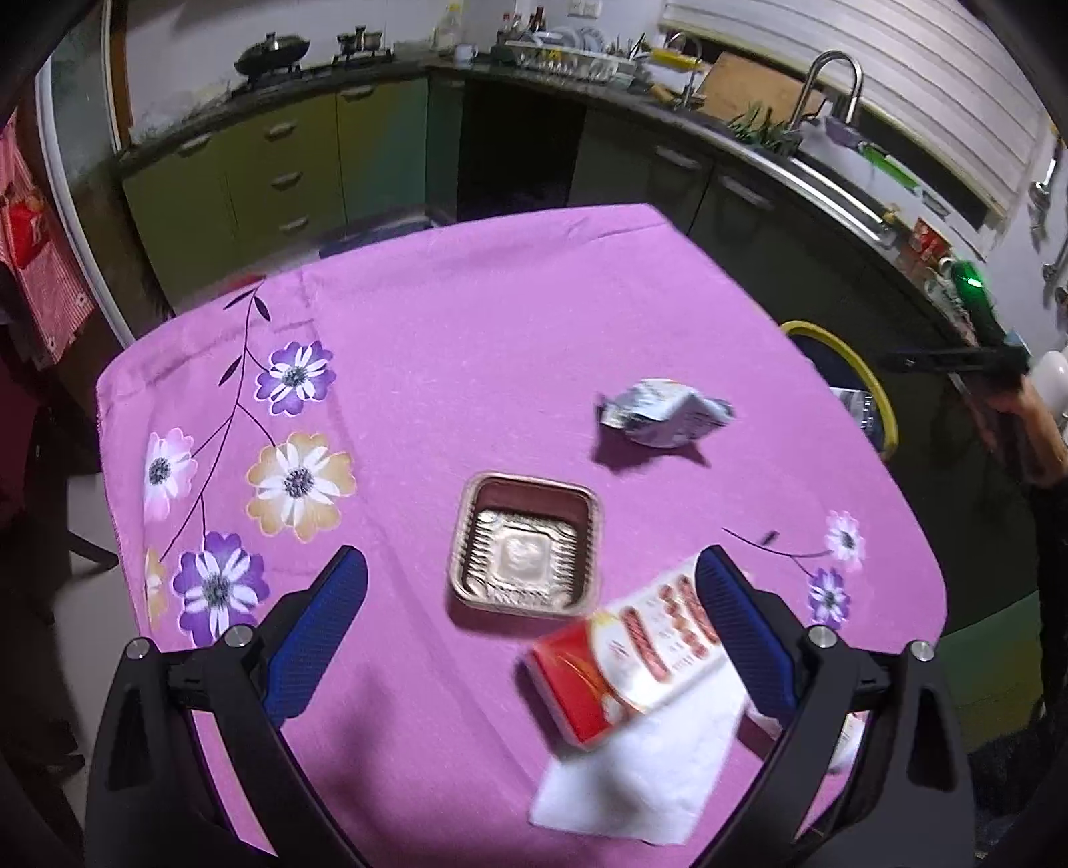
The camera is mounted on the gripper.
Input: Which has more distance from the camera: the sink at (842, 198) or the bin at (862, 394)?
Output: the sink
Input: How wide does the crumpled silver wrapper at (661, 412) measure, in inches?
Output: 1.8 in
Input: Tell me the distance from the viewpoint to the white napkin at (635, 782). Report lengths in inches.
Output: 5.8 in
Input: Depth check: which is nearer the camera, the crumpled silver wrapper at (661, 412) or the pink tablecloth at (468, 348)?
Output: the crumpled silver wrapper
